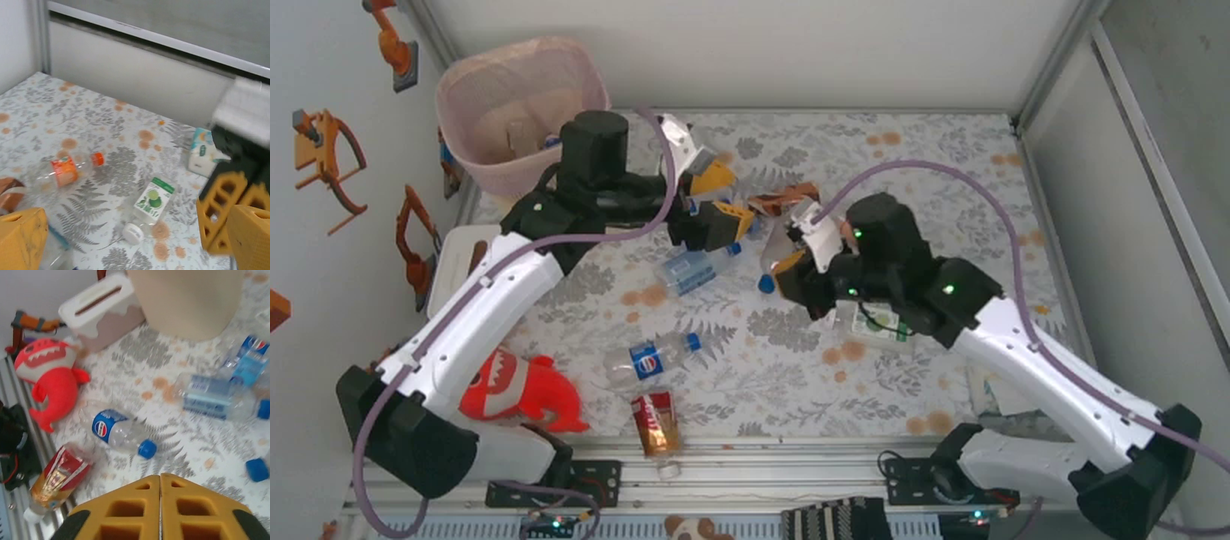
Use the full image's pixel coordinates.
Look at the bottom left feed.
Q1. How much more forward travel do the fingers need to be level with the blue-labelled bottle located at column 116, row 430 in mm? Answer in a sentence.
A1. The gripper's remaining advance to be level with the blue-labelled bottle located at column 116, row 430 is 239 mm.

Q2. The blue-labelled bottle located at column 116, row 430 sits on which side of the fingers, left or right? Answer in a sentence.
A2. From the hand's current position, the blue-labelled bottle located at column 116, row 430 is to the left.

